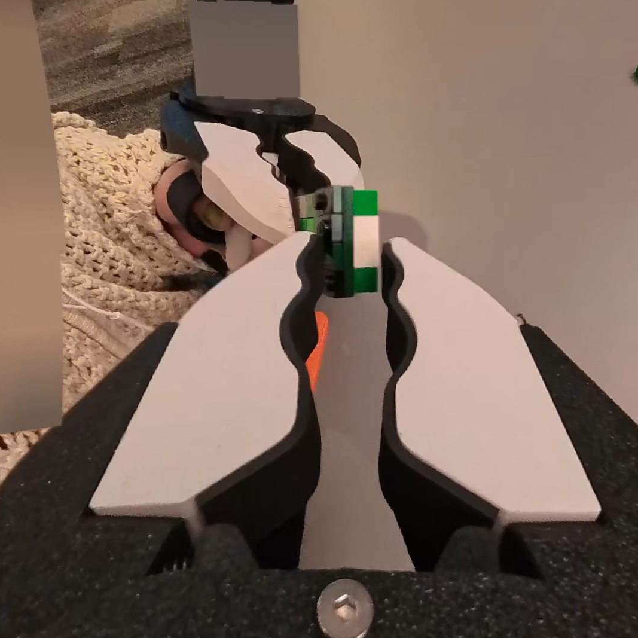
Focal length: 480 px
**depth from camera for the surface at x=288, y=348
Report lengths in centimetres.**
9.1cm

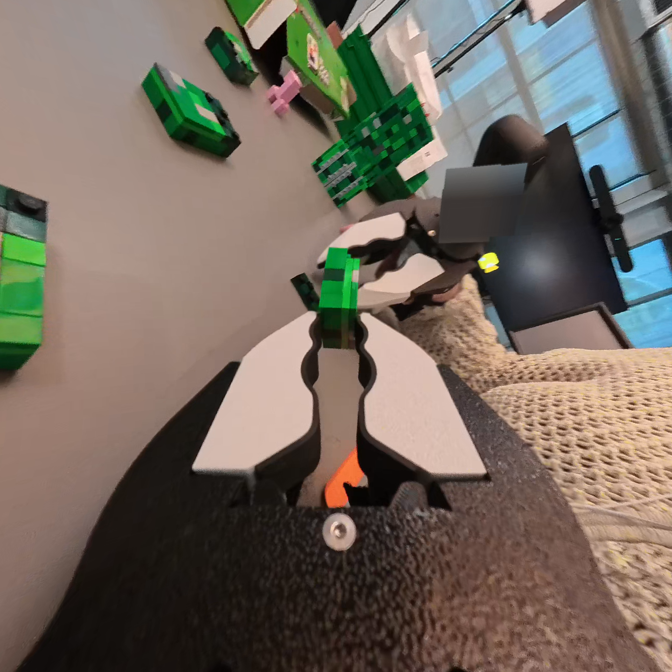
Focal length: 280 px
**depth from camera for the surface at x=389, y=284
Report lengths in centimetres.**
22.8cm

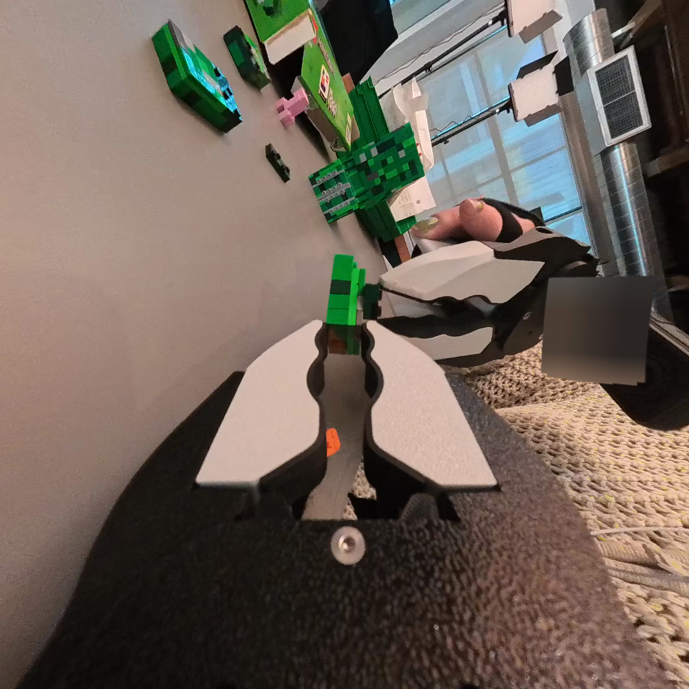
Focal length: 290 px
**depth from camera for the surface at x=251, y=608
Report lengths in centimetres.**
4.3cm

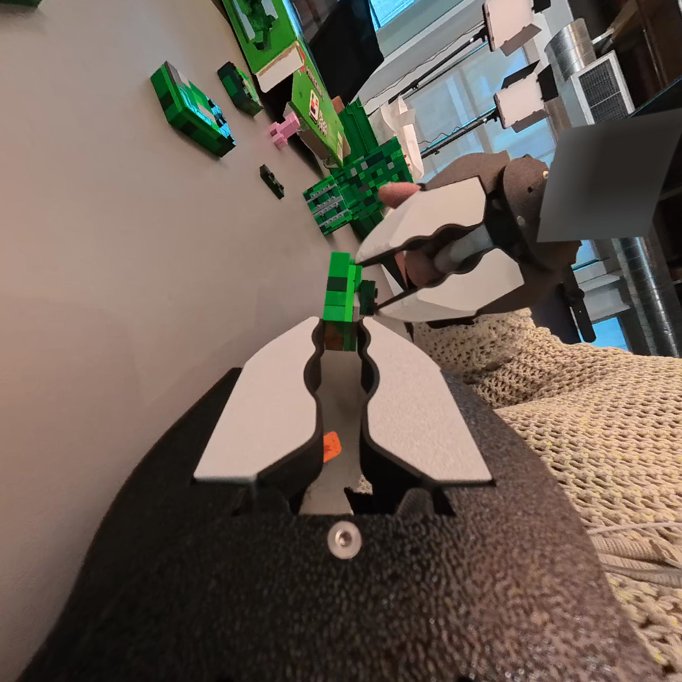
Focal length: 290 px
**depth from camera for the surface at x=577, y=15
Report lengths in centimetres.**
291.4cm

